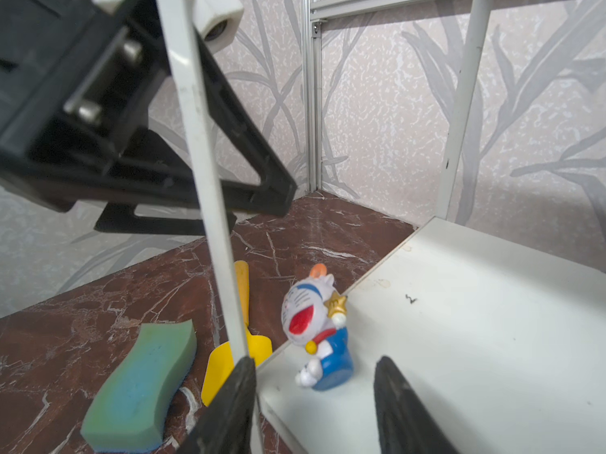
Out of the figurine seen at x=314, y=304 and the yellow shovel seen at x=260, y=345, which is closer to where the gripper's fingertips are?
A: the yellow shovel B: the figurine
B
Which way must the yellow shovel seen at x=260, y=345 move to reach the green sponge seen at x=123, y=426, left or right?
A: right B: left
B
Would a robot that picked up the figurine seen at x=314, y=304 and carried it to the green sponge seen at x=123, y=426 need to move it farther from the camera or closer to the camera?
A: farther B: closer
A
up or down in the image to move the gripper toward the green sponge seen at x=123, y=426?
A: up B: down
B
